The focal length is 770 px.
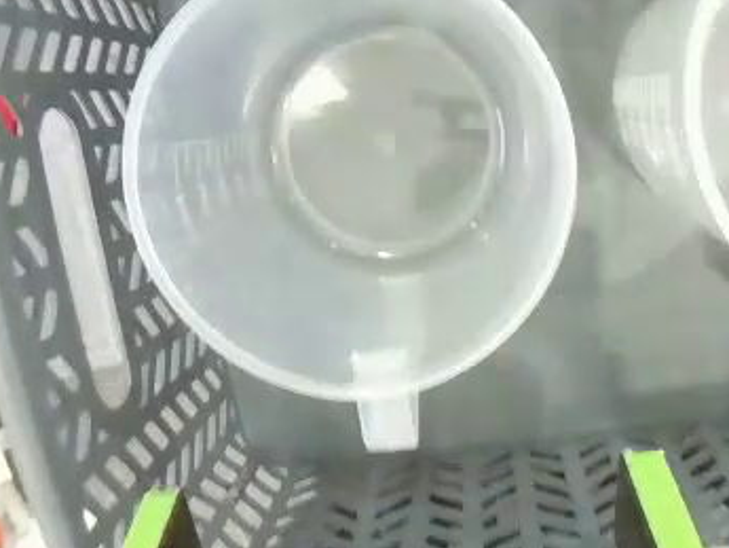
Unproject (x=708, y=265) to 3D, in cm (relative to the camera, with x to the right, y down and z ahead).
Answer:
(12.4, -0.3, 25.8)

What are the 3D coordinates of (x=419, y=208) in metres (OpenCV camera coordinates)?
(0.019, -0.023, 0.267)

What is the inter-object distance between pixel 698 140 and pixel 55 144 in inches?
6.23

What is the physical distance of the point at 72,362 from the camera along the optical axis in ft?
0.621

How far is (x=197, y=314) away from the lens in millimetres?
167

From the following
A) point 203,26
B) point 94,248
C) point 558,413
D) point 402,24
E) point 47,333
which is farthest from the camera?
point 558,413

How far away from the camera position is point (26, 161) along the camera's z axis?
180 millimetres

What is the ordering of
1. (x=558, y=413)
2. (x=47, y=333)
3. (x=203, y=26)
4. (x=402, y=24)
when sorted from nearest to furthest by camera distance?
(x=203, y=26) → (x=47, y=333) → (x=402, y=24) → (x=558, y=413)

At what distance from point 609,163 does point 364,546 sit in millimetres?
152

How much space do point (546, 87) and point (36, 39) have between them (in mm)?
133

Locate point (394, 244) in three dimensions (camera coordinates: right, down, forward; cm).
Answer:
(1.1, -1.0, 27.1)

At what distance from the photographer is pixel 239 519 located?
253mm

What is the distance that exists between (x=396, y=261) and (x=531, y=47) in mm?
133

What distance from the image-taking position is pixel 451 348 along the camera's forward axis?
168 millimetres

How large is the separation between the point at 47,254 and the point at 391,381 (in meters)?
0.094

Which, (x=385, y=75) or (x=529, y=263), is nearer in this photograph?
(x=529, y=263)

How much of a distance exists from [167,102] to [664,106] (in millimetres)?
114

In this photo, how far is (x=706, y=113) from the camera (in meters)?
0.243

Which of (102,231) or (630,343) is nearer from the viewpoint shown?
(102,231)

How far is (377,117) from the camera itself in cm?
26.2

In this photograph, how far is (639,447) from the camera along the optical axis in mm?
259

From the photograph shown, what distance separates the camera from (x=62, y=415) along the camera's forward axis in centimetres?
18.1
